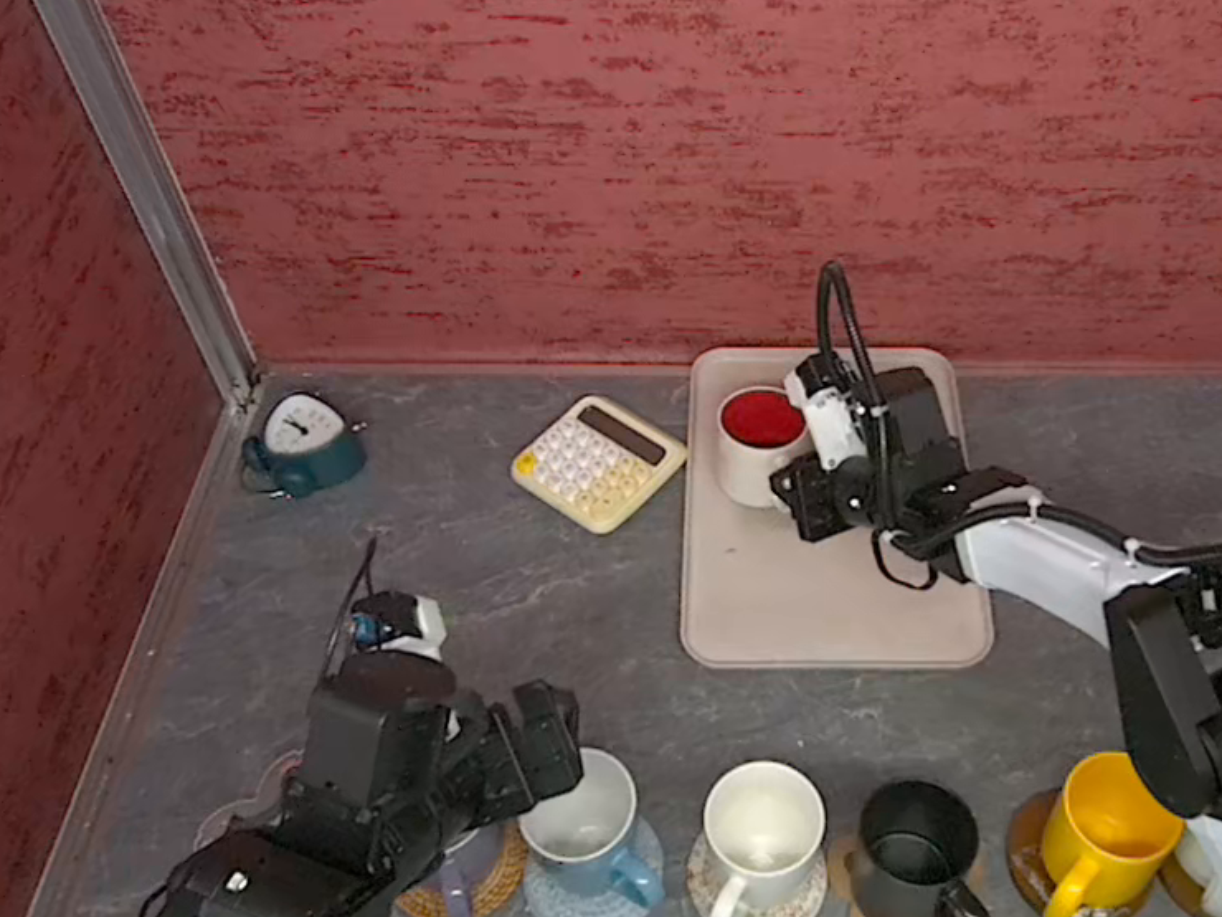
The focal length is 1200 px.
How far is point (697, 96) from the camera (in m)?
1.013
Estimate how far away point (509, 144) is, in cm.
106.2
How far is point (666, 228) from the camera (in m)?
1.122
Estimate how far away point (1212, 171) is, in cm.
107.6
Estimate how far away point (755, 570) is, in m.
1.092
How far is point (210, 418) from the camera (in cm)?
126.7
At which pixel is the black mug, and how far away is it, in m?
(915, 840), 0.901 m
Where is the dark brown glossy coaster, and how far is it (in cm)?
(1024, 845), 91.5 cm
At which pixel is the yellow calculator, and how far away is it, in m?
(598, 461), 1.141 m
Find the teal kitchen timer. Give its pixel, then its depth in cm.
(306, 448), 112.1 cm
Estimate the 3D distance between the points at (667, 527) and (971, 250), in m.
0.393
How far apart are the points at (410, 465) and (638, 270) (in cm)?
29.3
